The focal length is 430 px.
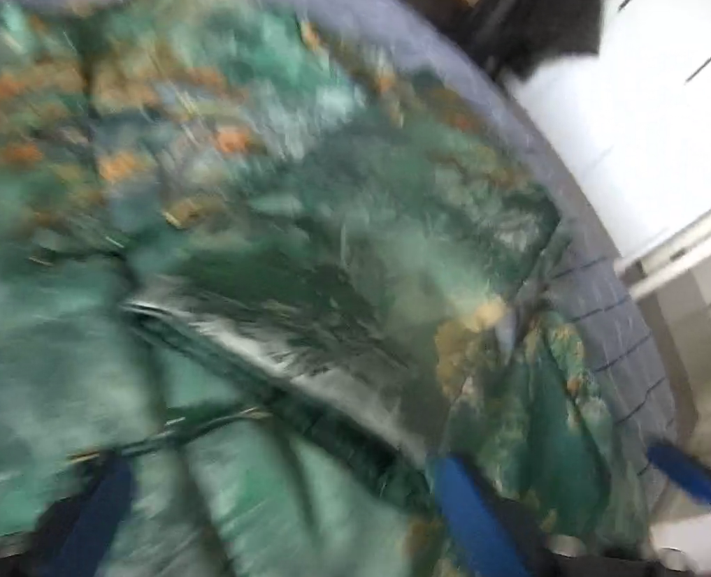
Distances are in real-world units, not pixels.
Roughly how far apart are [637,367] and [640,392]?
28 millimetres

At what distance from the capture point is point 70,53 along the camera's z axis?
0.224 metres

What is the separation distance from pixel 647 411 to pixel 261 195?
418mm

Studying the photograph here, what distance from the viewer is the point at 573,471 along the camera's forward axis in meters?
0.236

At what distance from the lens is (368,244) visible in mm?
229

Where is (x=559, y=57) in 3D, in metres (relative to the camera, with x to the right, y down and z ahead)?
(0.988, -1.087, 1.635)

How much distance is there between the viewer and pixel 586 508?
22.9 centimetres

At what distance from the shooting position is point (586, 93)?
1.597 m

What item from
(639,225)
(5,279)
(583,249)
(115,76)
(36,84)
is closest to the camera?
(5,279)

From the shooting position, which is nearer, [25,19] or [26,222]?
[26,222]

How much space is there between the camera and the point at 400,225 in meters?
0.242

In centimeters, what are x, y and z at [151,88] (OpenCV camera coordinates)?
(-12.9, -13.9, 24.2)

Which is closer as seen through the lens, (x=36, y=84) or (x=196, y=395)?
(x=196, y=395)

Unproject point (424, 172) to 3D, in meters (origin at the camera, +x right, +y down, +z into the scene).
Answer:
(0.046, -0.075, 0.268)

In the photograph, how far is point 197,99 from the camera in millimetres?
252

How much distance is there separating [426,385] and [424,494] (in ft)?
0.162

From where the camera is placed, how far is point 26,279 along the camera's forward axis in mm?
152

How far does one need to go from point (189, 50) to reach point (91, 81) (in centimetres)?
7.8

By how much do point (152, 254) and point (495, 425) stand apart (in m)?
0.196

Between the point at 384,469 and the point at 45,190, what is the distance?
0.219 meters

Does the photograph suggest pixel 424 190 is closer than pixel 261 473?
No

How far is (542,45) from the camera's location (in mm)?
1474

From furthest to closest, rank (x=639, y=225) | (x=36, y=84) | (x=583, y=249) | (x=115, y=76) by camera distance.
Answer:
(x=639, y=225) > (x=583, y=249) > (x=115, y=76) > (x=36, y=84)
